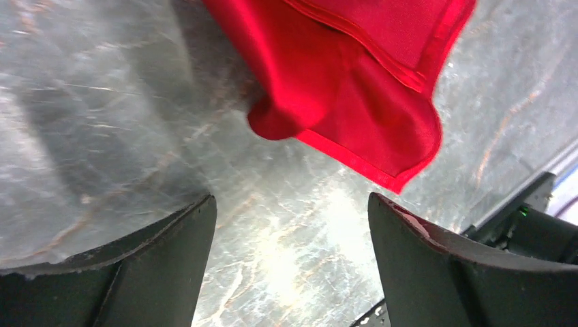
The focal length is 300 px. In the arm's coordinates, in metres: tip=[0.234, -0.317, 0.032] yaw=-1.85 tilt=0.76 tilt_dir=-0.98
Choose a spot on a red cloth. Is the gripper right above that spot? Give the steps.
Red cloth: at (343, 57)
Where the gripper would land: (268, 186)
Gap right in the image ≈ 0.039 m
Gap up in the image ≈ 0.070 m
Image right, in the arm's axes = (cos(yaw), sin(yaw)) = (cos(-1.85), sin(-1.85)) = (-0.276, -0.961)
Image up, in the arm's axes = (-sin(yaw), cos(yaw)) = (0.961, -0.276)
Move = gap right × image right + gap up × image up = 0.039 × (-0.276, -0.961) + 0.070 × (0.961, -0.276) = (0.057, -0.057) m
Goal = tip + move = (0.234, -0.317) + (0.057, -0.057) = (0.291, -0.374) m
Length of the move = √(0.057² + (-0.057)²) = 0.081 m
Lined up (within 0.02 m)? 0.081 ≥ 0.02, so no
